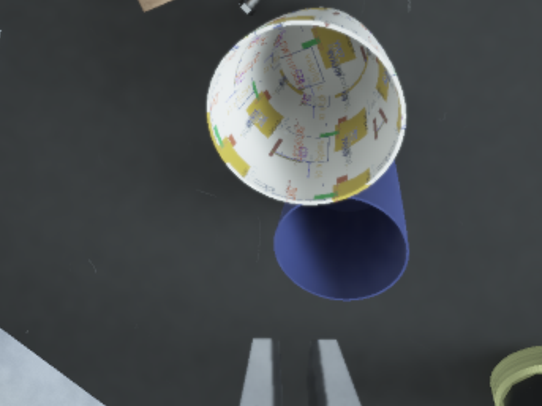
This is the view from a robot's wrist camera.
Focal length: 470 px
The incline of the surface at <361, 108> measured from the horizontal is 80 degrees.
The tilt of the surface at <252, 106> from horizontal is 81 degrees.
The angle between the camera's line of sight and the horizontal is 55 degrees.
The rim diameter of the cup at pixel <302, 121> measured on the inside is 8.2 cm.
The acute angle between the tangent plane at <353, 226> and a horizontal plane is 88 degrees.
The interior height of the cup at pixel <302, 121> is 10.0 cm.
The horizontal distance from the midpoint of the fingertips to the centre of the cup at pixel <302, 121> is 1.9 cm.
